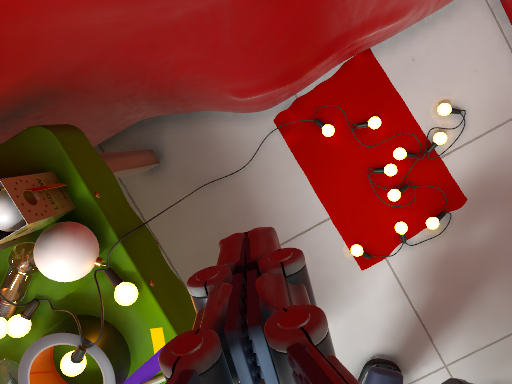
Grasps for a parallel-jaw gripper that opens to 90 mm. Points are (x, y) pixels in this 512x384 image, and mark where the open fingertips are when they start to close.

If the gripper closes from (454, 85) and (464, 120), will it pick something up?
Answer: No

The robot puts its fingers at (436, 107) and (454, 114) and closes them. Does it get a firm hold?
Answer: No

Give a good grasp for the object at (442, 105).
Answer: [[442, 120], [449, 101]]

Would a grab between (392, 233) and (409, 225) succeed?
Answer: Yes

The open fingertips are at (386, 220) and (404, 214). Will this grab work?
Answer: No

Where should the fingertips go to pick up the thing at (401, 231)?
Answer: [[391, 233], [410, 226]]

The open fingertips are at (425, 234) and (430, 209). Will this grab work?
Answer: Yes

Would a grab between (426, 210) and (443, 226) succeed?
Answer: Yes

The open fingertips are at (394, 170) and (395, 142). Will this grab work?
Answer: No

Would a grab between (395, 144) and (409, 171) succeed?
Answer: Yes

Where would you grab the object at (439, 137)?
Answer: [[406, 172], [411, 144]]

